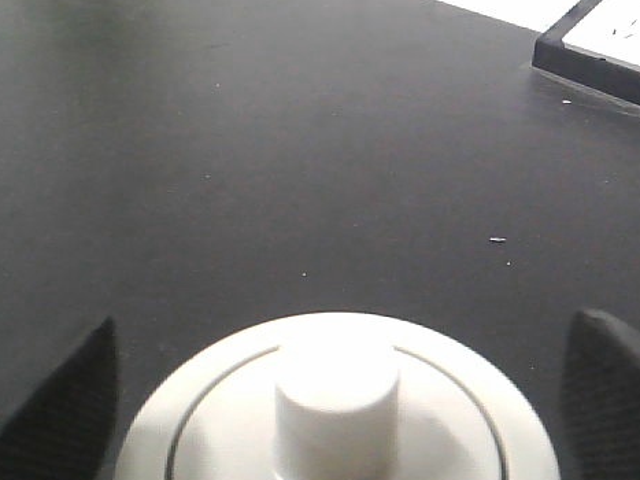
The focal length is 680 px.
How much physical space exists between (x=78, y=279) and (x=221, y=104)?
0.227 m

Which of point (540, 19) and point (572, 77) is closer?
point (572, 77)

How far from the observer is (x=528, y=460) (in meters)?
0.124

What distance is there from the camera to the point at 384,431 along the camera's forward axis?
0.384ft

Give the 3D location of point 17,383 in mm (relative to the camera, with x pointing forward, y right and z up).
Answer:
(91, -39, -18)

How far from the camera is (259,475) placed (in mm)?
121

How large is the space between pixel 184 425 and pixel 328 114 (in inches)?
14.80

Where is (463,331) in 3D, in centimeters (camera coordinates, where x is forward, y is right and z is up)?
(28.0, 6.0, -3.8)

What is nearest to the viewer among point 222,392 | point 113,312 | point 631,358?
point 631,358

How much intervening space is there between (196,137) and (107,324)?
14.05 inches

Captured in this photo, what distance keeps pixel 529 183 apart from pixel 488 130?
79 mm

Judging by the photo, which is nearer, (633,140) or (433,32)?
(633,140)

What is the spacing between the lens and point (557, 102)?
498 mm

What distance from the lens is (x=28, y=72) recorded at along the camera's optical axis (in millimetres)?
580

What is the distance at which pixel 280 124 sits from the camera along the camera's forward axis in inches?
18.62

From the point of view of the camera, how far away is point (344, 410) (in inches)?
4.40

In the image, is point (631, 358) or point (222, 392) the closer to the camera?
point (631, 358)

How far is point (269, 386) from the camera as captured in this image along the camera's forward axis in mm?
138

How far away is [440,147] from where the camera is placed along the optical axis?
0.435 meters

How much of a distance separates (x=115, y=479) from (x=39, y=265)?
0.227 meters

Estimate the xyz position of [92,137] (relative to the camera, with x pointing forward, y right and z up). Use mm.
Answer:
(457, -153, 69)

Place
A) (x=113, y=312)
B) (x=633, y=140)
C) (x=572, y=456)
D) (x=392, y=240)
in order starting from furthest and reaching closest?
(x=633, y=140)
(x=392, y=240)
(x=113, y=312)
(x=572, y=456)

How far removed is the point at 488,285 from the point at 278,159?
0.172m
